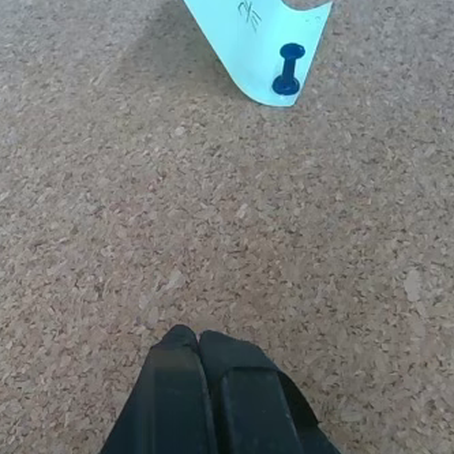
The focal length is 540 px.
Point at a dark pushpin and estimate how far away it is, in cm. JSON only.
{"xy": [288, 70], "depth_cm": 14.9}
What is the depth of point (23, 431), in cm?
10.2
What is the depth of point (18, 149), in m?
0.154
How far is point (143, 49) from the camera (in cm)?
17.6
